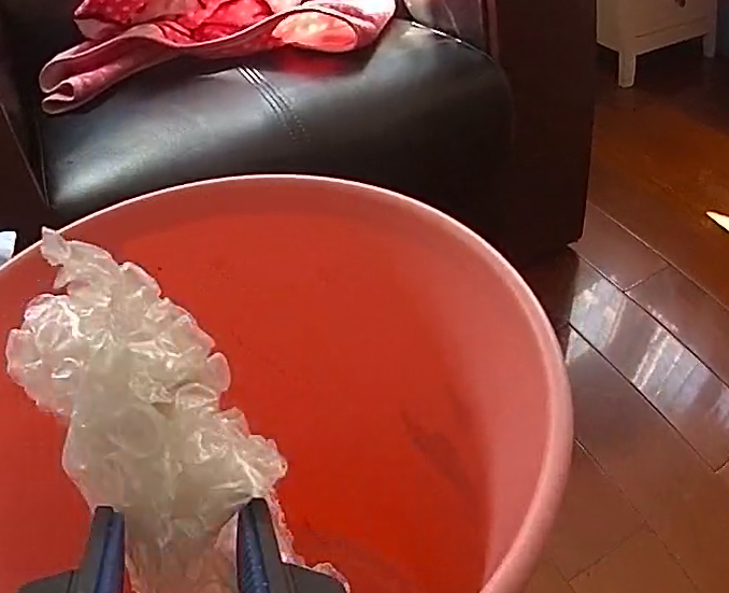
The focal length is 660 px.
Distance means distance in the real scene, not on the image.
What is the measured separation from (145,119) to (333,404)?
1.703 feet

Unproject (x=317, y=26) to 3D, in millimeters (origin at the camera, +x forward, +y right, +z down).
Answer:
(792, -43, -340)

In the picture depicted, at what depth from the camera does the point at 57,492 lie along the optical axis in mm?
254

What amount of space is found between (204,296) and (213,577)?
0.18m

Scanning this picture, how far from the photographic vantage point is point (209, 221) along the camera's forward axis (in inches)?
10.60

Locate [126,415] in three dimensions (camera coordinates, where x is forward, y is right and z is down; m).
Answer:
(0.112, -0.042, 0.021)

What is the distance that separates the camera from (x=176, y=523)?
0.11 m

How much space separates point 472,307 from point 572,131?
2.422 ft

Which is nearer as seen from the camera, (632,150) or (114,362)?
(114,362)

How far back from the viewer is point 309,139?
692 mm

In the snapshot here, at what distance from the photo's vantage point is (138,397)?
11.3 centimetres

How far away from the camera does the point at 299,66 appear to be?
76.9cm

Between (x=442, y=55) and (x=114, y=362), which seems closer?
(x=114, y=362)

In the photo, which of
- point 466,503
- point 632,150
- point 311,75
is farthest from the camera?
point 632,150

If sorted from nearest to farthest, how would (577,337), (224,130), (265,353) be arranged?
(265,353) < (224,130) < (577,337)

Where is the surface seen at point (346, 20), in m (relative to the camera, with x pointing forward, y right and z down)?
(0.763, -0.006, -0.333)

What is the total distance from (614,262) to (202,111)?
0.66 metres

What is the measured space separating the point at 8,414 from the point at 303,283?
5.30 inches

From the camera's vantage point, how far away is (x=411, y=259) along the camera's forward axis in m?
0.25

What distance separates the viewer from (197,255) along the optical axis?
0.28 metres

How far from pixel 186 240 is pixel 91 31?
2.210 ft

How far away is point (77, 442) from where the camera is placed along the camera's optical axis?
0.365 feet

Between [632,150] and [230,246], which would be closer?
[230,246]
